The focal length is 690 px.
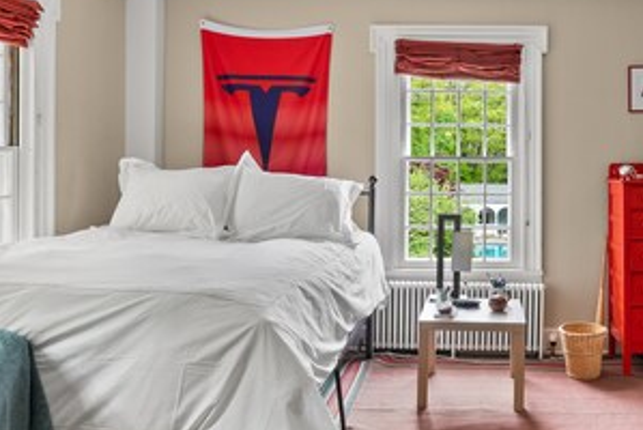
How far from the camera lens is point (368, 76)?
15.9ft

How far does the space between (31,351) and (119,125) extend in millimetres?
2948

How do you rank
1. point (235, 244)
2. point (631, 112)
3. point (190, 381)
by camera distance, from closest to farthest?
point (190, 381), point (235, 244), point (631, 112)

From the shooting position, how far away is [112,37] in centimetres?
496

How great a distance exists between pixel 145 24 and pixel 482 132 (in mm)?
2469

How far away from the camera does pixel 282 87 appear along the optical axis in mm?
4952

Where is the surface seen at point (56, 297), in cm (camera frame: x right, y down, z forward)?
(-81, 26, 240)

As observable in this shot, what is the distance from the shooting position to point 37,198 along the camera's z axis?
14.1 feet

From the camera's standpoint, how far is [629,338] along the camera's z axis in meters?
4.02

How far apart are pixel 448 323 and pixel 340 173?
169cm

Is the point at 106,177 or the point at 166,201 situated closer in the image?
the point at 166,201

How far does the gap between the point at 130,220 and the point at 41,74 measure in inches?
37.9

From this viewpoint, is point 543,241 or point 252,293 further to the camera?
point 543,241

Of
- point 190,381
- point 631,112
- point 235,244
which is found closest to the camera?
point 190,381

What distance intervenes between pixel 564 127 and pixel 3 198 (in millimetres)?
3444

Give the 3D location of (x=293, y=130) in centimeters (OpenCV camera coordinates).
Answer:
(-17, -60, 494)

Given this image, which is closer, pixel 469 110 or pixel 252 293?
pixel 252 293

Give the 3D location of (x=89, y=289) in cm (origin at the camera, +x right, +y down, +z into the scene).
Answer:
(-71, 23, 240)

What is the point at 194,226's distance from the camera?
4071 millimetres

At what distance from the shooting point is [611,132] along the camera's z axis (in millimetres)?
4512

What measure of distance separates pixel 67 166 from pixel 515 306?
111 inches

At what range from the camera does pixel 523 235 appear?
15.4 feet

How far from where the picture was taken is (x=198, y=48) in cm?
510
